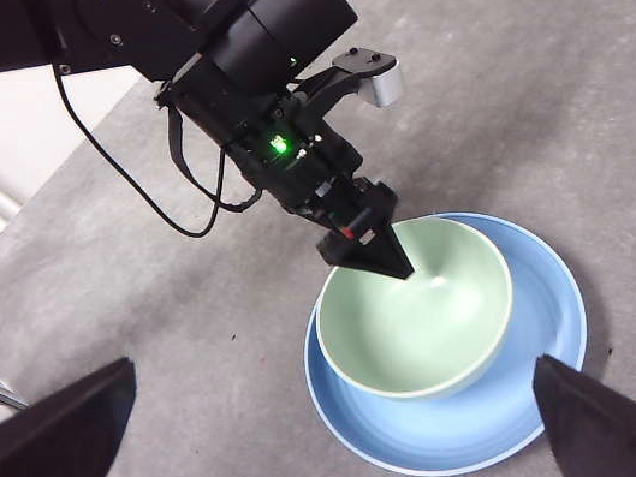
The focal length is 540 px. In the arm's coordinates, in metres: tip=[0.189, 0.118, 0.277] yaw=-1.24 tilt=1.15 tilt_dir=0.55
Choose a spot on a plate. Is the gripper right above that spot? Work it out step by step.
Plate: at (495, 405)
Where the gripper would land: below the image
Offset right in the image: about -0.002 m
Offset up in the image: about 0.098 m
Image right, in the arm's axes = (cos(yaw), sin(yaw)) = (cos(-1.24), sin(-1.24)) = (0.325, -0.946)
Image up, in the arm's axes = (-sin(yaw), cos(yaw)) = (0.946, 0.325)
Move = offset right * image right + offset up * image up = -0.002 * (0.325, -0.946) + 0.098 * (0.946, 0.325) = (0.092, 0.034) m
Target = tip + move = (0.189, 0.118) + (0.092, 0.034) = (0.281, 0.152) m
Distance to move = sqrt(0.092^2 + 0.034^2) = 0.098 m
Lined up (within 0.02 m)? 0.098 >= 0.02, so no
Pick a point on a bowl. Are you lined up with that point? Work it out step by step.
Bowl: at (415, 310)
Where the gripper would land: below the image
Offset right in the image: about -0.046 m
Offset up in the image: about 0.180 m
Image right, in the arm's axes = (cos(yaw), sin(yaw)) = (cos(-1.24), sin(-1.24)) = (0.325, -0.946)
Image up, in the arm's axes = (-sin(yaw), cos(yaw)) = (0.946, 0.325)
Move = offset right * image right + offset up * image up = -0.046 * (0.325, -0.946) + 0.180 * (0.946, 0.325) = (0.155, 0.102) m
Target = tip + move = (0.189, 0.118) + (0.155, 0.102) = (0.344, 0.220) m
Distance to move = sqrt(0.155^2 + 0.102^2) = 0.186 m
Lined up (within 0.02 m)? 0.186 >= 0.02, so no
